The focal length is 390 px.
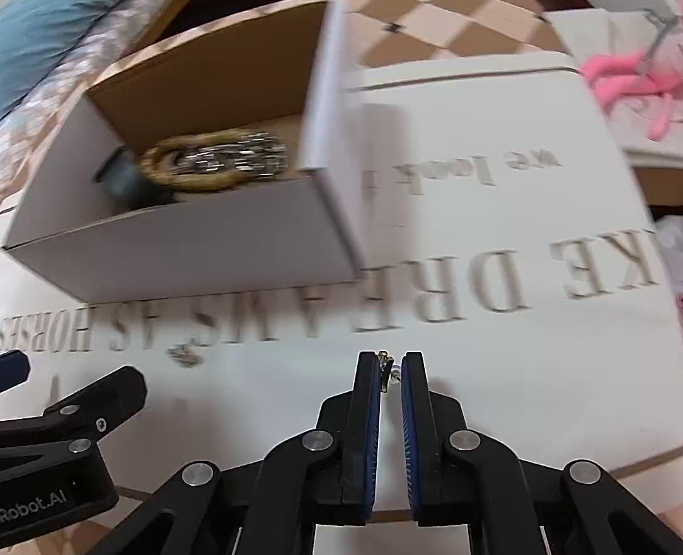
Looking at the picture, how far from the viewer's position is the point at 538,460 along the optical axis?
0.388ft

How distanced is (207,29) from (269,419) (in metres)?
0.38

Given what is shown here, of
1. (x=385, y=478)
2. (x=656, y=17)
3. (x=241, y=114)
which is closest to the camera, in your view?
(x=385, y=478)

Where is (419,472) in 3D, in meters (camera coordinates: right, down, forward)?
(0.014, 0.038, 0.067)

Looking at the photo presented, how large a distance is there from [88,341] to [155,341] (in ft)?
0.19

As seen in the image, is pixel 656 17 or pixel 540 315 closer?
pixel 540 315

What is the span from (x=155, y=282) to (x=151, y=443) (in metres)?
0.08

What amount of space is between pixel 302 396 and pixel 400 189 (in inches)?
4.15

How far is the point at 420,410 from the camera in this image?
3.27 inches

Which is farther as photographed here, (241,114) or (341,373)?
(241,114)

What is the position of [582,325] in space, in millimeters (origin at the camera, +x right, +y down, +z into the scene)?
(96, 20, 134)

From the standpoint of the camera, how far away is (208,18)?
4.528 feet

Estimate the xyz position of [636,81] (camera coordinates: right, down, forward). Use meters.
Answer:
(0.491, -0.336, 0.456)

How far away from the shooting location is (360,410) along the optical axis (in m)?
0.09

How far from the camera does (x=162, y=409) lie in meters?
0.16

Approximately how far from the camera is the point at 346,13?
15.6 cm

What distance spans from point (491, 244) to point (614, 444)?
0.327ft

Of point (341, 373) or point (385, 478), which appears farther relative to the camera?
point (341, 373)

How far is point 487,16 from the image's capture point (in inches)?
9.32

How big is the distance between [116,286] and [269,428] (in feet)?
0.35

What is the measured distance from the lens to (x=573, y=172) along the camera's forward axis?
163mm

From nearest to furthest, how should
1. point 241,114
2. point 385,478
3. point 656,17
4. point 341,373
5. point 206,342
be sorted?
point 385,478 → point 341,373 → point 206,342 → point 241,114 → point 656,17

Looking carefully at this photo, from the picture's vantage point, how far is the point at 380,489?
0.13m
